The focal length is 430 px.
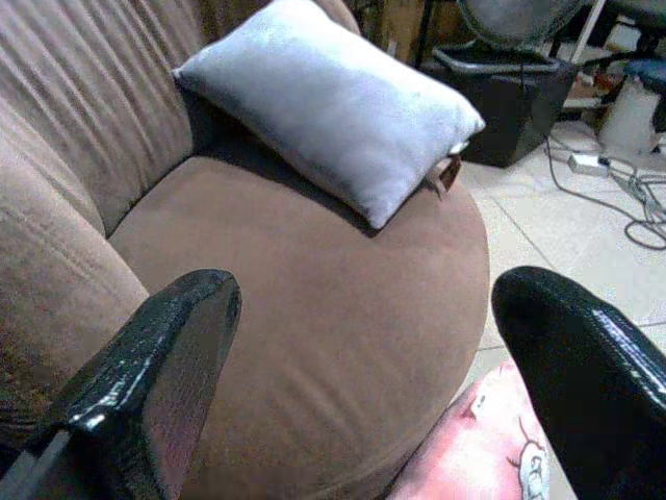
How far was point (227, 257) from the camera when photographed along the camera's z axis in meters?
0.521

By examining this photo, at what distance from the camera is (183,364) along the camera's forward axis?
0.233ft

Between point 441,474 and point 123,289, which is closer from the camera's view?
point 123,289

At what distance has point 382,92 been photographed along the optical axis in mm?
553

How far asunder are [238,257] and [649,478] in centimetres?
48.8

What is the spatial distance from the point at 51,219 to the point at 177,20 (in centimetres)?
51.1

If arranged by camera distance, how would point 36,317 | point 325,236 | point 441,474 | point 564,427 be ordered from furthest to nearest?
point 325,236
point 441,474
point 36,317
point 564,427

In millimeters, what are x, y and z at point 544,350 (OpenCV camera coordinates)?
(42, 20, 84)

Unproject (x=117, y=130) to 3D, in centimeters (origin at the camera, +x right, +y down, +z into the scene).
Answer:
(-28.3, -15.5, 55.2)

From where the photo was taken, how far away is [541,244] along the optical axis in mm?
1249

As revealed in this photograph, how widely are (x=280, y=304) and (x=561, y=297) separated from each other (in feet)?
1.332

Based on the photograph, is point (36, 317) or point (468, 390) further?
point (468, 390)

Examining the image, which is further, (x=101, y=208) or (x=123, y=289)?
(x=101, y=208)

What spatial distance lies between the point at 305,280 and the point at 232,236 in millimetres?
125

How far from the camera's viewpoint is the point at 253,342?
43.7 cm

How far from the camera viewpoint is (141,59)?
59.9 cm

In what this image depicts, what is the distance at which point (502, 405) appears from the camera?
0.471m

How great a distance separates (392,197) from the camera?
530mm

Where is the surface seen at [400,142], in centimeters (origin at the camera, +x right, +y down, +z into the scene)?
(8.2, -13.6, 53.6)

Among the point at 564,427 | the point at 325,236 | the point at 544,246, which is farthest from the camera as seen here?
the point at 544,246

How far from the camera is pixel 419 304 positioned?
48.7 cm

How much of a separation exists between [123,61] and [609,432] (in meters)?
0.665

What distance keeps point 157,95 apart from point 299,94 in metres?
0.222
